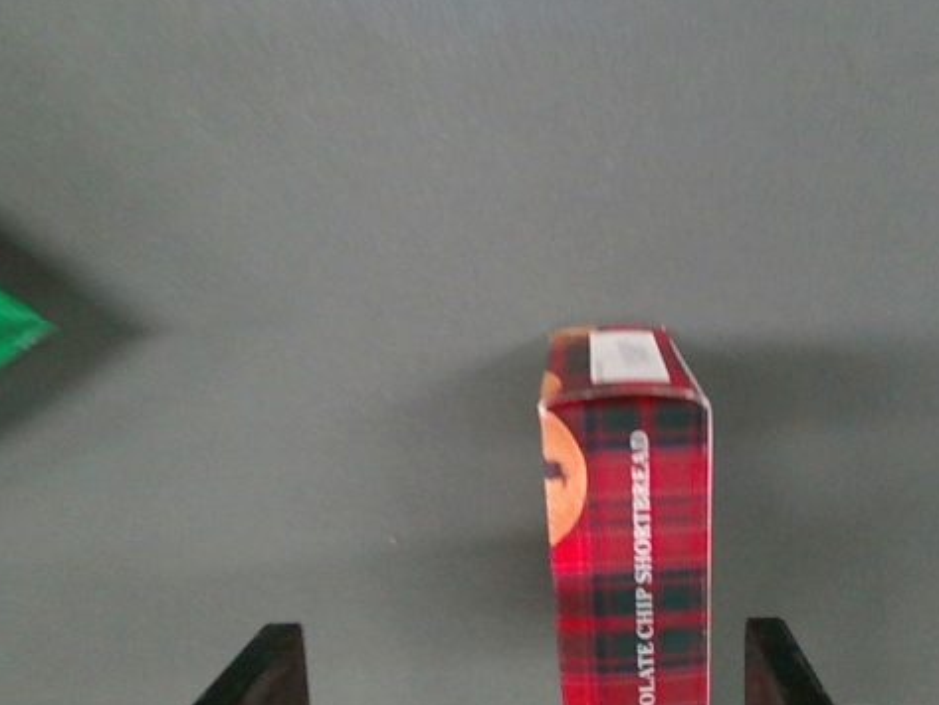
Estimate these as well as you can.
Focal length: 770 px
From the hand's current position, the plaid box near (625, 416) is to the right.
In the pointing direction, the distance still to close between the jaws and the plaid box is 18 mm.
